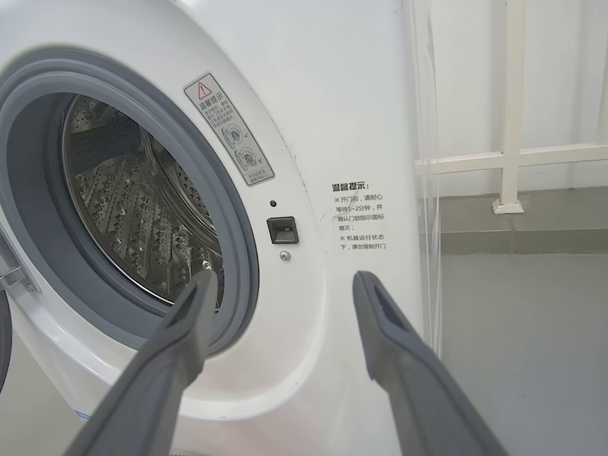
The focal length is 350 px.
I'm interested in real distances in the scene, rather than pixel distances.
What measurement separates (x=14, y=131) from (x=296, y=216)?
288mm

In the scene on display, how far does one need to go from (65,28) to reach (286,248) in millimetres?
225

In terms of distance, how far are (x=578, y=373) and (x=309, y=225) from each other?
1.992 feet

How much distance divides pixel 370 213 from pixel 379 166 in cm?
2.8

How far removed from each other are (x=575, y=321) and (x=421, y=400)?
795mm

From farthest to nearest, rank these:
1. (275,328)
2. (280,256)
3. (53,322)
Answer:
(53,322) > (275,328) > (280,256)

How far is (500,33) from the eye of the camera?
717mm

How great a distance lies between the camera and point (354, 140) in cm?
18.6

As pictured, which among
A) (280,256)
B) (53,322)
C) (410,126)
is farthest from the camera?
(53,322)

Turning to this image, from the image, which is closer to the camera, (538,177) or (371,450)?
(371,450)

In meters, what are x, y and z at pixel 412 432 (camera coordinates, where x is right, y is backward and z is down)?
(0.019, -0.063, 0.037)

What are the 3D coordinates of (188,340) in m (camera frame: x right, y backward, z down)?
(-0.025, -0.074, 0.025)

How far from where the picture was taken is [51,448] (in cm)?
59.6

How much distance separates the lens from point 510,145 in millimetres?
794

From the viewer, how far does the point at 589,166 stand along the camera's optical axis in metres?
0.887

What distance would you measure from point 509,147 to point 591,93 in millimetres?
205

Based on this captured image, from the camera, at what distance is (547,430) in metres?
0.505

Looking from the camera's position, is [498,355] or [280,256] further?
[498,355]

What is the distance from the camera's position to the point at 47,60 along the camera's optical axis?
24.1 cm

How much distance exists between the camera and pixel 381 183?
192 mm

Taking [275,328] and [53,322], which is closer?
[275,328]

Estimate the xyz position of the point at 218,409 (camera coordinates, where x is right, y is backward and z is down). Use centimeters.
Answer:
(-9.4, -37.2, 20.2)

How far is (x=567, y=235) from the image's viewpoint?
2.658 feet
